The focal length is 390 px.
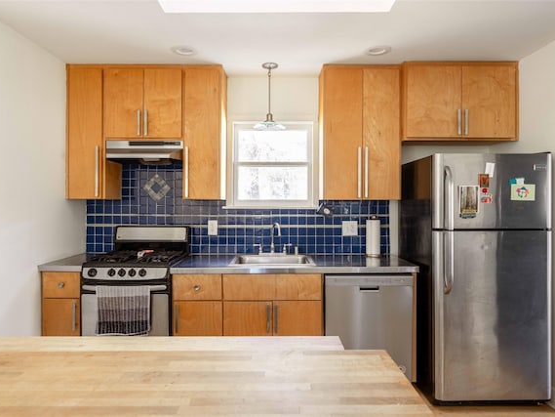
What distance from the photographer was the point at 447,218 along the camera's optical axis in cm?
245

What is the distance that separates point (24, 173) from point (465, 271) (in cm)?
285

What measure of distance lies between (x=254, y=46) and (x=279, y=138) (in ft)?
2.89

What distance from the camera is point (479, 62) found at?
2.87 meters

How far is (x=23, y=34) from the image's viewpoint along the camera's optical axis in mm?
2377

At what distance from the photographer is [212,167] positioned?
9.53 feet

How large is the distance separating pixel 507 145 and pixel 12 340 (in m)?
3.30

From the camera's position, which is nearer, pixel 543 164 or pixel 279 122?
pixel 543 164

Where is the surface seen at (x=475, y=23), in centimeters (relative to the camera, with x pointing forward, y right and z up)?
(228, 115, 107)

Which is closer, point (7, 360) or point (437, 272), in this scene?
point (7, 360)

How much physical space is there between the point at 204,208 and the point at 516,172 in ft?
7.45

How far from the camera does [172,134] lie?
113 inches

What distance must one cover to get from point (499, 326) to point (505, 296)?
0.64 feet

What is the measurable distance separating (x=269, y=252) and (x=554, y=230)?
1985mm

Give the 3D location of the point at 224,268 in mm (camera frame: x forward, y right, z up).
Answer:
(2567, -354, -398)

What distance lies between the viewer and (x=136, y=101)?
287cm

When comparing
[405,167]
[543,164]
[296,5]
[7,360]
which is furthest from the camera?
[405,167]

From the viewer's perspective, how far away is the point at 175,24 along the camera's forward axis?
7.42 ft

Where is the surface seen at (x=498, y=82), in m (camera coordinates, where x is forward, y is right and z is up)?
(2.87, 1.62, 0.92)

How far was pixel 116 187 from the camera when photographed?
3107 millimetres

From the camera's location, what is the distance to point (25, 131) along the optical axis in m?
2.39

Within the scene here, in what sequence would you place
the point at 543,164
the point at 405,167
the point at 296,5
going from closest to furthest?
the point at 296,5
the point at 543,164
the point at 405,167

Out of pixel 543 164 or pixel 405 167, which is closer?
pixel 543 164
